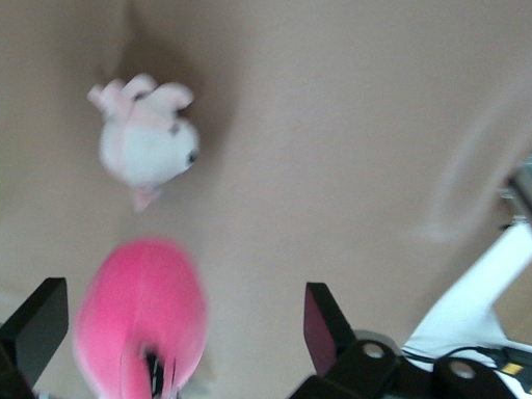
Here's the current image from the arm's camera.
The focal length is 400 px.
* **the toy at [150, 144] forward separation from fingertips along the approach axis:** 38.1cm.
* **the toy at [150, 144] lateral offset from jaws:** Left by 7.3cm.
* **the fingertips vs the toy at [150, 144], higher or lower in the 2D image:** Lower.
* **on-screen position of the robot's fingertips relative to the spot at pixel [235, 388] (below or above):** Above.
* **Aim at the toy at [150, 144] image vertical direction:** Up.
